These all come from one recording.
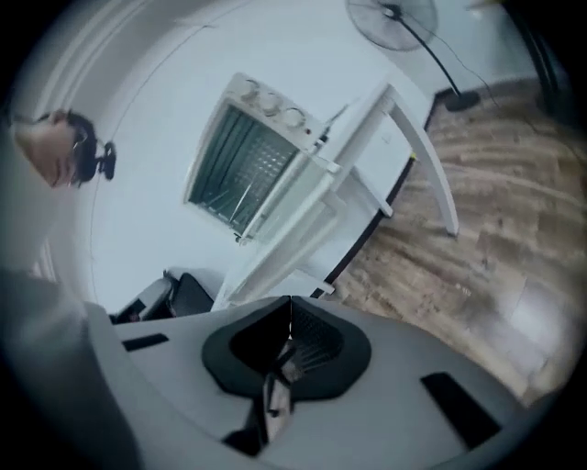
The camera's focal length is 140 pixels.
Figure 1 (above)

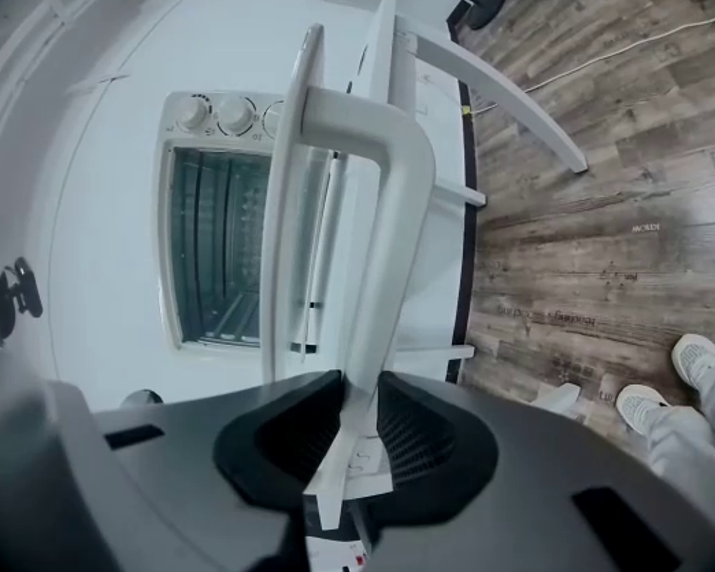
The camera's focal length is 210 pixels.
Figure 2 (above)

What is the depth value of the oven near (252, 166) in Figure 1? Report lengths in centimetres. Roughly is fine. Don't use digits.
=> Fifty-three centimetres.
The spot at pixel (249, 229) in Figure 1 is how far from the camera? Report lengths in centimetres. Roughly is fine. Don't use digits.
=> Forty-one centimetres.
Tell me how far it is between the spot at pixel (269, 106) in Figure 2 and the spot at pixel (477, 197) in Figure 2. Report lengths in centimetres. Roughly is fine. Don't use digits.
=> Ninety-four centimetres.
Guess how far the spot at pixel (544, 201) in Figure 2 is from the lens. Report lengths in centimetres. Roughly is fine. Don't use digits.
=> Fifty-eight centimetres.
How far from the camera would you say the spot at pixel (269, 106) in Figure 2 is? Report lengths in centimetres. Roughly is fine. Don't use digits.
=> Nineteen centimetres.
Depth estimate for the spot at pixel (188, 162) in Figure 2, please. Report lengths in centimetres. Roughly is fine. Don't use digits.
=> Twenty-two centimetres.
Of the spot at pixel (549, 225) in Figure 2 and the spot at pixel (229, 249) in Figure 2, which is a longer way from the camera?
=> The spot at pixel (549, 225) in Figure 2.
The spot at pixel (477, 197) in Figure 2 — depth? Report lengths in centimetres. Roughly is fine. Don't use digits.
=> Eighty-three centimetres.
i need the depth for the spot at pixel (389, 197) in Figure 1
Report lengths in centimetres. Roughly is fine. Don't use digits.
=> Ninety-two centimetres.
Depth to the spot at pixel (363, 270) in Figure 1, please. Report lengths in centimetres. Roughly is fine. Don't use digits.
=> Eighty-eight centimetres.
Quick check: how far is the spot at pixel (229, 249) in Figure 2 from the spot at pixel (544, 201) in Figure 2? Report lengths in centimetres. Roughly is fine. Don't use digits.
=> One hundred four centimetres.
